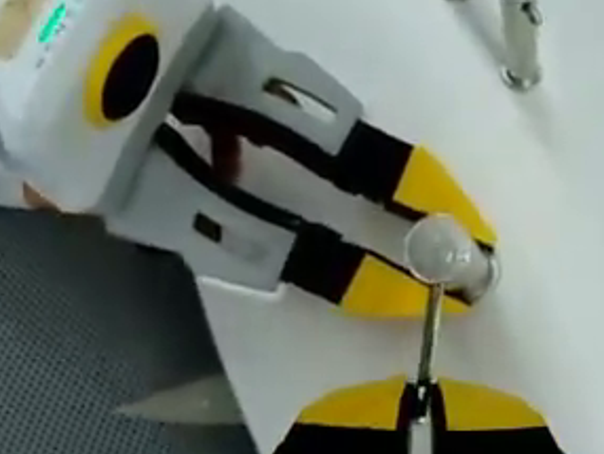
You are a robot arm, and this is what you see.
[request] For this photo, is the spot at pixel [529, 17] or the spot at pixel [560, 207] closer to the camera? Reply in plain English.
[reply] The spot at pixel [529, 17] is nearer the lens.
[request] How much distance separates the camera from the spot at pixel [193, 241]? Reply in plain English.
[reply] Its depth is about 141 millimetres.
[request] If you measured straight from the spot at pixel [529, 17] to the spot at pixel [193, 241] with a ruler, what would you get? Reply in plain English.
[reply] It comes to 134 millimetres.
